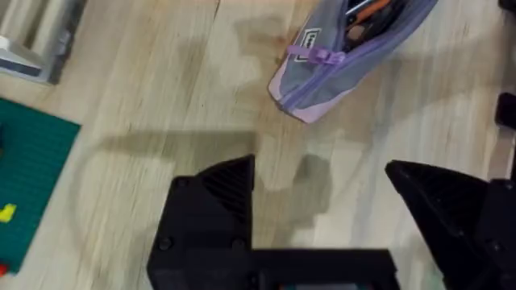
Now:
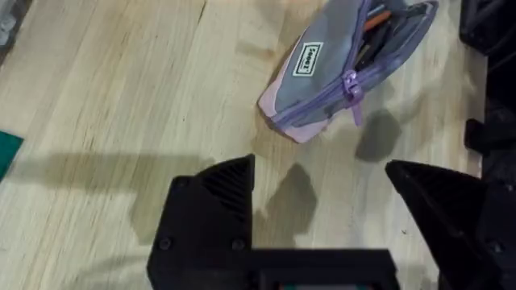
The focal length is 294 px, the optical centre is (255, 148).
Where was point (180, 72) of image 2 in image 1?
[198, 65]
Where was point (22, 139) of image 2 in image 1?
[79, 126]
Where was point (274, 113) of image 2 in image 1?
[279, 96]
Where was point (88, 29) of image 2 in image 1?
[123, 34]
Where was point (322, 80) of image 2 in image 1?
[318, 64]
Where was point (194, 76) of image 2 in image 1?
[211, 67]
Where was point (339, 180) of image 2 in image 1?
[348, 157]
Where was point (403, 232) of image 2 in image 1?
hidden
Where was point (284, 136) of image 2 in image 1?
[292, 117]
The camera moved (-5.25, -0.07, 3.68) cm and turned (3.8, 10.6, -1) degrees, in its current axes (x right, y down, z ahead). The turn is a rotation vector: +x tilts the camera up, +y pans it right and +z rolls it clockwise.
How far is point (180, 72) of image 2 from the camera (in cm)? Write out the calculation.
In image 1: (198, 65)
Lens distortion: small
With the camera's turn undone = (198, 65) rotated by (-3.8, -10.6, 1) degrees = (142, 80)
Shift in x = 142 - 180 = -38 px
Pixels from centre = 142 - 255 = -113 px
Depth = (focal length × move right - pixels from centre × move ahead) / shift = (294 × (-5.25) - (-113) × 3.68) / (-38) = (-1543.5 - (-415.84)) / (-38) = -1127.66 / (-38) = 29.7 cm
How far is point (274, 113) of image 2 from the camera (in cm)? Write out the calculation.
In image 1: (279, 96)
Lens distortion: small
With the camera's turn undone = (279, 96) rotated by (-3.8, -10.6, 1) degrees = (225, 116)
Shift in x = 225 - 274 = -49 px
Pixels from centre = 225 - 255 = -30 px
Depth = (focal length × move right - pixels from centre × move ahead) / shift = (294 × (-5.25) - (-30) × 3.68) / (-49) = (-1543.5 - (-110.4)) / (-49) = -1433.1 / (-49) = 29.2 cm
